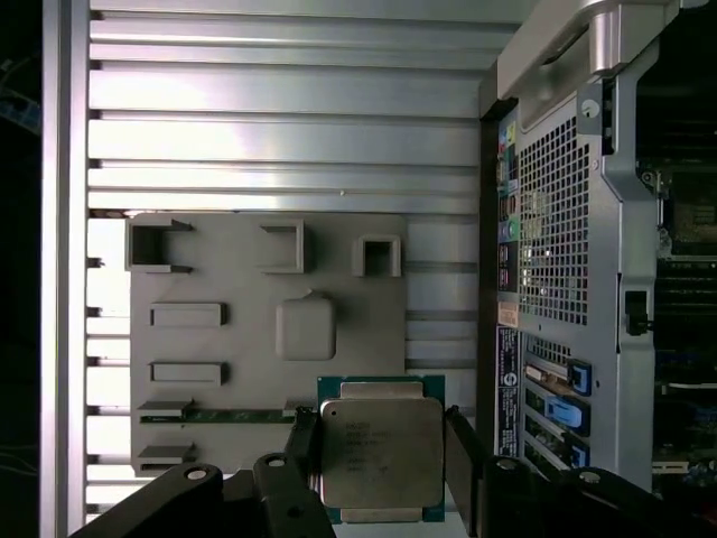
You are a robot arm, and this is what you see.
Input: I'd like the distance from the camera to the cpu seen at column 379, row 443.
Output: 5.9 inches
Input: what depth is pixel column 547, row 456 at
Output: 11.9 inches
Input: Which one is closer to the lens, pixel column 83, row 120 or pixel column 528, row 57, in this image?
Output: pixel column 528, row 57
Input: distance camera pixel column 191, row 453
Output: 13.8 inches
Input: How far from the camera would you say pixel column 400, row 294 is?
Output: 14.1 inches
